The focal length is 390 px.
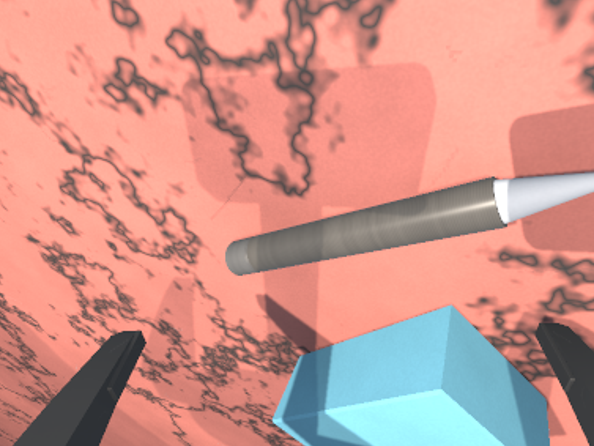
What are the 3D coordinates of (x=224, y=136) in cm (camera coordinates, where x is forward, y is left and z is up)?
(9.8, 1.7, 2.2)

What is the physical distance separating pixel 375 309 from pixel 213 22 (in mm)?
87

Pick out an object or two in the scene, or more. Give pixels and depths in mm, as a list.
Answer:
- box (421, 410): 94 mm
- pen (415, 219): 79 mm

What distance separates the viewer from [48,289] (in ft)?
0.669

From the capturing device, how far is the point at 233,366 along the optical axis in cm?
18.2

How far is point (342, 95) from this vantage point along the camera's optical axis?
0.078m

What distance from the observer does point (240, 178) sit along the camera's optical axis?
0.105 meters

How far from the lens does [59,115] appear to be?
118 mm

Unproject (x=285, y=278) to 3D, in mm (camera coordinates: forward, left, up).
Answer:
(125, 3, -17)

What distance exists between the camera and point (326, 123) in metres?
0.084

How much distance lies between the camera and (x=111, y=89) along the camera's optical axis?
0.103m

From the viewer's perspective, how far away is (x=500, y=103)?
0.218 feet
